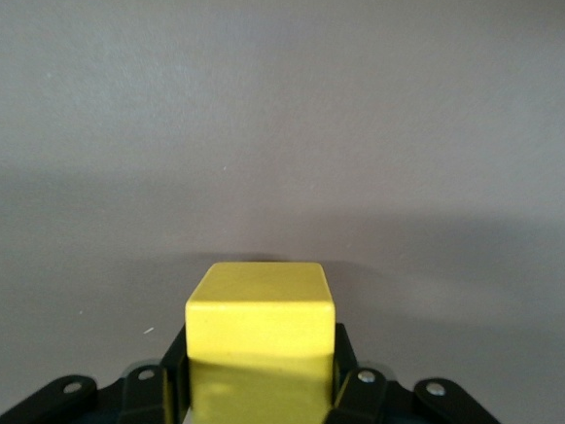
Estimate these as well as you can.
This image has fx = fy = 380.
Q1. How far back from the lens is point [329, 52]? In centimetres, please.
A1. Around 18.3cm

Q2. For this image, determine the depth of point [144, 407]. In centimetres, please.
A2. Around 10.1cm

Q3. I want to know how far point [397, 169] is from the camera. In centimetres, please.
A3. Around 18.9cm

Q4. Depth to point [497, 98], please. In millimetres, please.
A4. Around 181mm

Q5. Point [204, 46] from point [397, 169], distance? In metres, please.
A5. Around 0.115m

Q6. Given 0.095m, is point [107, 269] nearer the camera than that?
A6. No

